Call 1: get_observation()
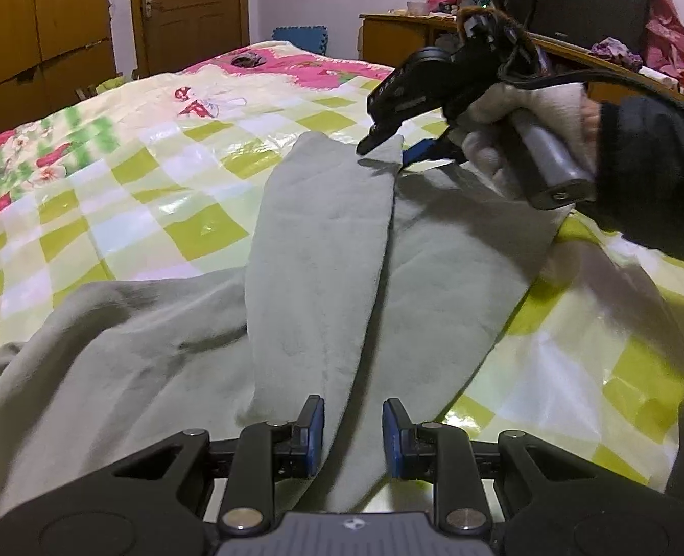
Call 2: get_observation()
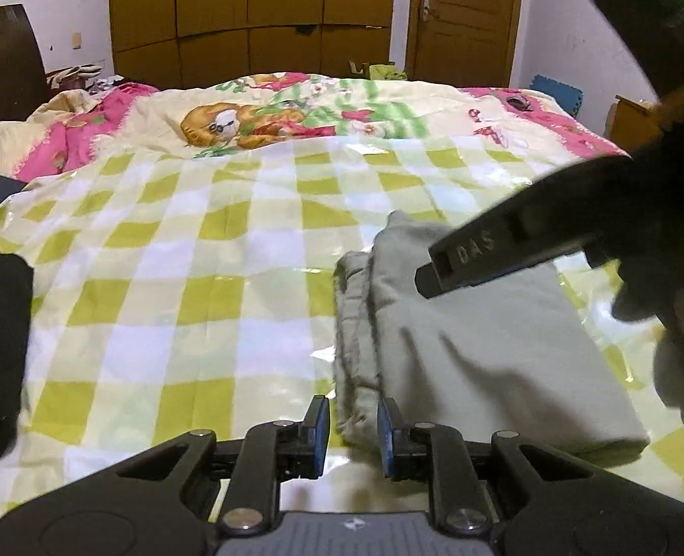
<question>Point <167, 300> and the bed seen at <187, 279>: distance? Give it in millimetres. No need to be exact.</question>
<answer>~29 mm.</answer>
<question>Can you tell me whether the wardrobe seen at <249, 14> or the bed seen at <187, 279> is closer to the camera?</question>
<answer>The bed.</answer>
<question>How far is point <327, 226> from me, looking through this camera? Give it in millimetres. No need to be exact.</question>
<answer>~390 mm.</answer>
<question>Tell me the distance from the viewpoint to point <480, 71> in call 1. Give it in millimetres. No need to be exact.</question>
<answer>~236 mm.</answer>
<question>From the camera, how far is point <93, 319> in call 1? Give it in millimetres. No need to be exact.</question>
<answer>~176 mm.</answer>
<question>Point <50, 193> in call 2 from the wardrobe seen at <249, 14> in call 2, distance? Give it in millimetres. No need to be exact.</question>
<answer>~1912 mm.</answer>
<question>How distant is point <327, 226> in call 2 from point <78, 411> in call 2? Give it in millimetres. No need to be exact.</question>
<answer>~289 mm.</answer>
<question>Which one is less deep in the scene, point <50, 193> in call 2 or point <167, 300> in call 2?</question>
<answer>Point <167, 300> in call 2.</answer>
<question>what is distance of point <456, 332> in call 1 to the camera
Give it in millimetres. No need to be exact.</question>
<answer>~214 mm.</answer>
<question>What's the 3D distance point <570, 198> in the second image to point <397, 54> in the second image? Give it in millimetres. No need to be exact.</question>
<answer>~2982 mm.</answer>
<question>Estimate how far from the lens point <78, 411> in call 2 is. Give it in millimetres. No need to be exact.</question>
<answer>~217 mm.</answer>
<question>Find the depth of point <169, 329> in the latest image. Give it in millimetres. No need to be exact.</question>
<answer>~285 mm.</answer>
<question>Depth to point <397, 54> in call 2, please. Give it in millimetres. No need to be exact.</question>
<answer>~2520 mm.</answer>
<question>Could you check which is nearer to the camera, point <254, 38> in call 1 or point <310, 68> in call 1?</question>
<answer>Point <310, 68> in call 1.</answer>
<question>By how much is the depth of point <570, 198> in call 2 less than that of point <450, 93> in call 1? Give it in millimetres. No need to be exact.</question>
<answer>174 mm.</answer>
